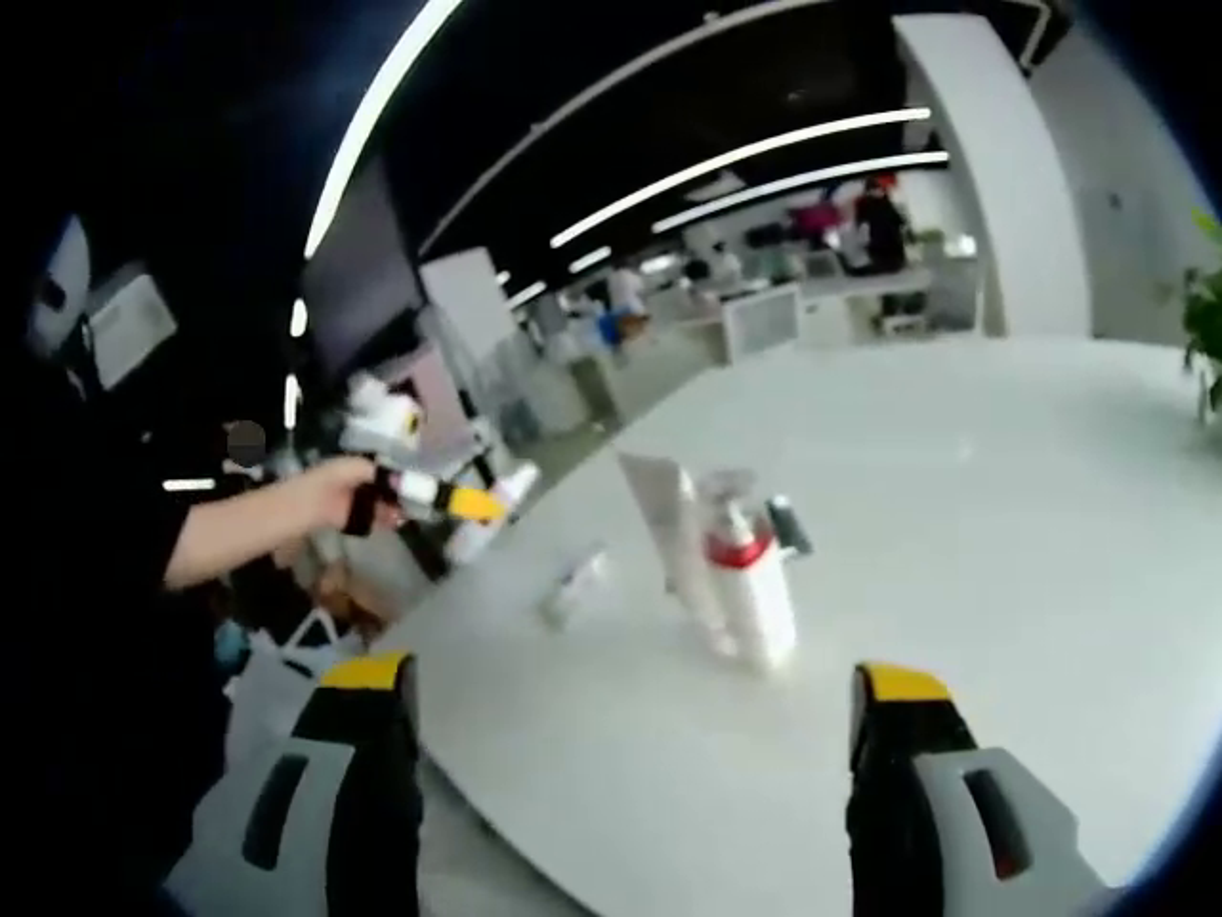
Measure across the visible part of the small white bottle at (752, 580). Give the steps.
True size: about 4.9 cm
Opposite edges: (712, 590), (783, 573)
Size in pixels = sqrt((783 - 712)^2 + (590 - 573)^2) = 73 px
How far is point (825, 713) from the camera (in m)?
0.230
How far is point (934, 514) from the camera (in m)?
0.344
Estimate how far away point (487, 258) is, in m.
4.277
